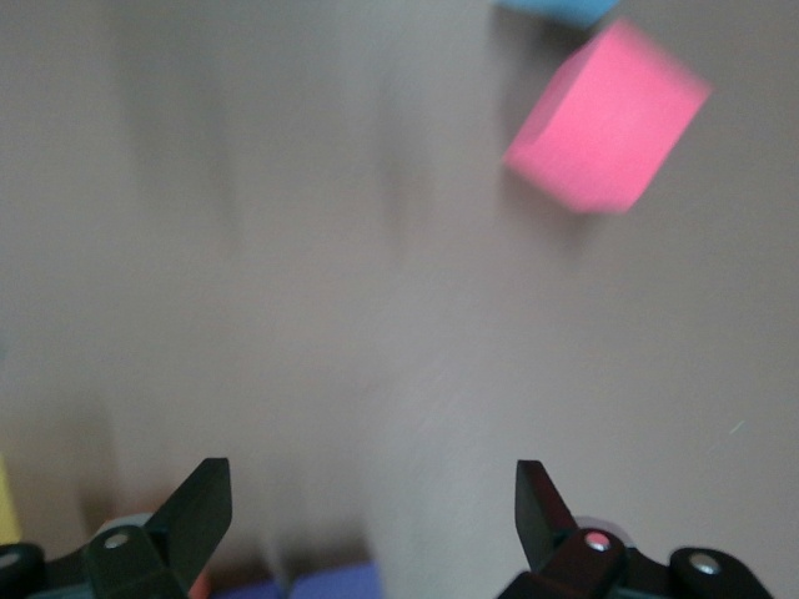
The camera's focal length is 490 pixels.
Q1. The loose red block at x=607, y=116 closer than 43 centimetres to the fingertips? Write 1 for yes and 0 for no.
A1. 1

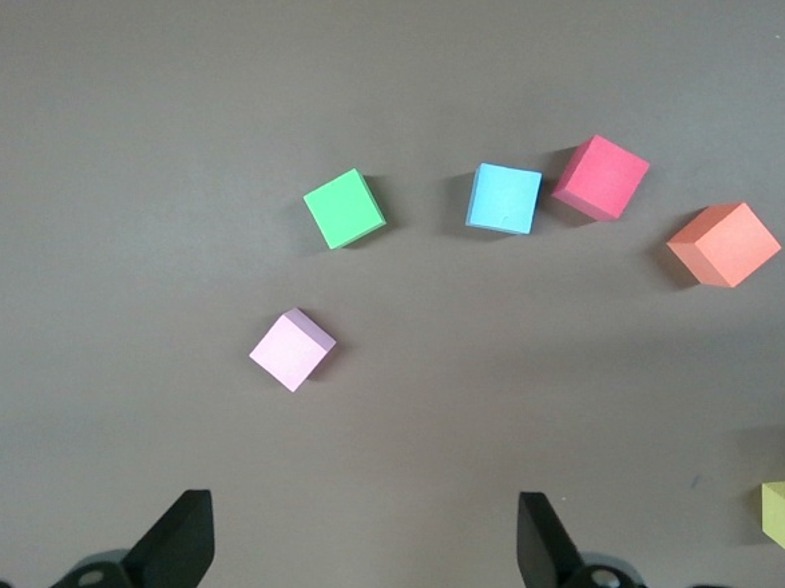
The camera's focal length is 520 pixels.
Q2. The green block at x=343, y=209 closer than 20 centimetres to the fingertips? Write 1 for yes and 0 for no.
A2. 0

